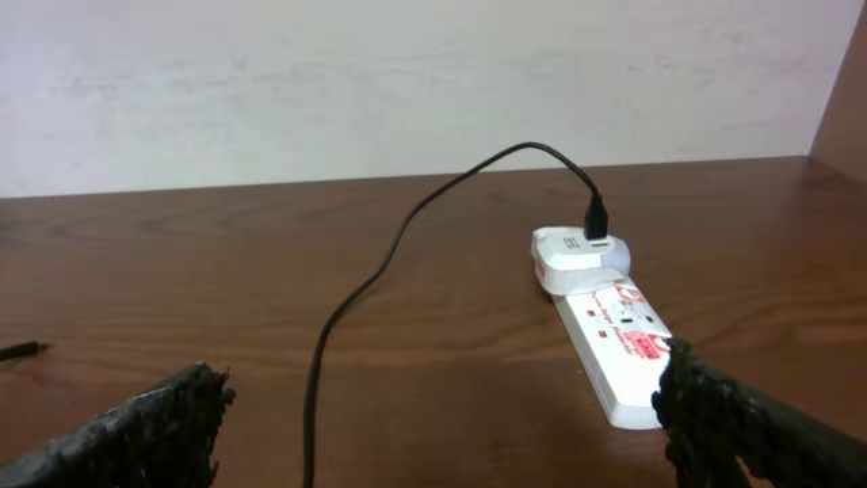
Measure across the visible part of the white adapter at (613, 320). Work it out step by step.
Physical size ≈ 6.3 cm
Edge pixels: (572, 341), (646, 304)
Apparent size = √((646 − 572)² + (341 − 304)²) = 83 px
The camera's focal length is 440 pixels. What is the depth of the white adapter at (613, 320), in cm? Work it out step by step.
Depth = focal length × physical size ÷ apparent size = 440 × 6.3 ÷ 83 = 33.4 cm
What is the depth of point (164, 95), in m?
0.56
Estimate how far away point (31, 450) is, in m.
0.28
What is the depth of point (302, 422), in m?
0.28
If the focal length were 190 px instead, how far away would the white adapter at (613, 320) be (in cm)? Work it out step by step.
Depth = focal length × physical size ÷ apparent size = 190 × 6.3 ÷ 83 = 14.4 cm
